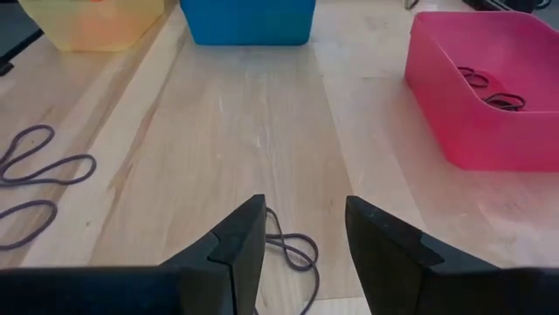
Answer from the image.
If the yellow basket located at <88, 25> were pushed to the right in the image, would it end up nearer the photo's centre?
Yes.
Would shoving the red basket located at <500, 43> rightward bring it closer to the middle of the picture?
No.
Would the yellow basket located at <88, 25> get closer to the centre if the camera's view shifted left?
Yes.
